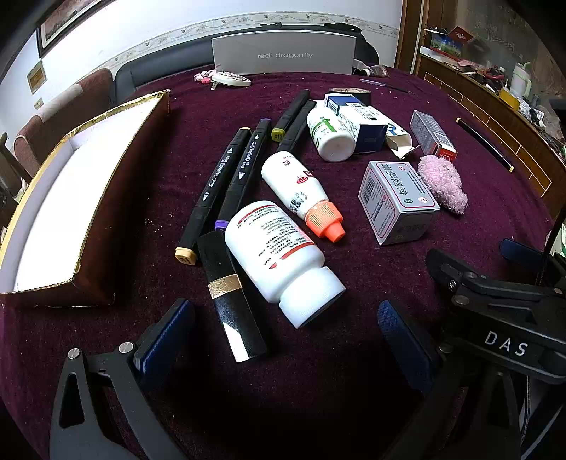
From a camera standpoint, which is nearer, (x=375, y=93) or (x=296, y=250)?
(x=296, y=250)

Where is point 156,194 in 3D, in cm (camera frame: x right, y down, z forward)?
(-11.3, -4.0, 16.5)

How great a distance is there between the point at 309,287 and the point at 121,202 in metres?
0.158

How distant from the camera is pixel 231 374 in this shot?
0.093 m

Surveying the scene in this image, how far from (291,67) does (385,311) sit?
0.463 m

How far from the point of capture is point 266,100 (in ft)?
0.873

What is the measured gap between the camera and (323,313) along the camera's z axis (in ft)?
0.366

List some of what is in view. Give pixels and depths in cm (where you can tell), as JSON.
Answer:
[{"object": "gold band", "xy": [224, 286]}, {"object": "orange-capped dropper bottle", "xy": [300, 194], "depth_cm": 13.0}, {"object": "open gold-rimmed box", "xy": [88, 198]}]

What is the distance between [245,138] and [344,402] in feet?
0.696

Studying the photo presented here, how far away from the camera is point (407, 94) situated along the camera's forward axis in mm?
327

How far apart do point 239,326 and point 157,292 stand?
6.4 centimetres

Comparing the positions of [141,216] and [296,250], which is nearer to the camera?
[296,250]

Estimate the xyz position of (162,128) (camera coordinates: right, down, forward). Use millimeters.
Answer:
(-168, -153, 237)

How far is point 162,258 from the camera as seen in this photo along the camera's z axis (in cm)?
13.0

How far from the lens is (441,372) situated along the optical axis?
0.048m

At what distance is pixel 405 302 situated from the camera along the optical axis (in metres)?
0.112

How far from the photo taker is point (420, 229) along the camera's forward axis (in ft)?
0.404
